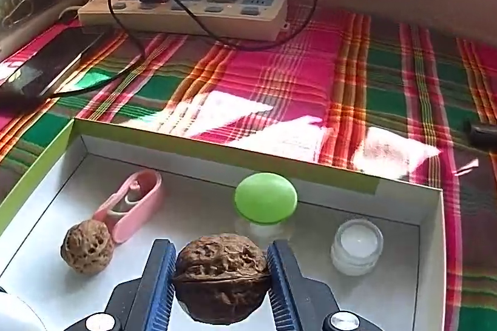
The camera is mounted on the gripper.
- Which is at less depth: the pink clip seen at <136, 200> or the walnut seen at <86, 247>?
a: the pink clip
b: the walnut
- b
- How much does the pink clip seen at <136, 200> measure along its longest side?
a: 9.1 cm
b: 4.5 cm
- b
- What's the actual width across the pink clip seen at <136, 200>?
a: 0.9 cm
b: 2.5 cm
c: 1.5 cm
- b
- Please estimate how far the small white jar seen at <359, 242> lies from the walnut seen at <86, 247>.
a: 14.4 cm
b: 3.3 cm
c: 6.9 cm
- a
